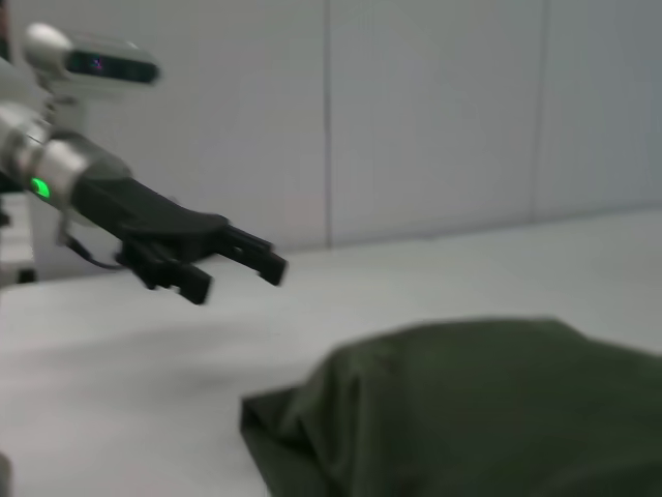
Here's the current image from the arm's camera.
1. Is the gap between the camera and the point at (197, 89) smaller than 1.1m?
yes
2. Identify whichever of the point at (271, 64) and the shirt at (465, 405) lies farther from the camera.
the point at (271, 64)
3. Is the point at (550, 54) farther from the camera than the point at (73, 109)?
yes
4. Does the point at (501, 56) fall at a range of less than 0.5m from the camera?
no
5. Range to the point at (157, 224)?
roughly 0.464m
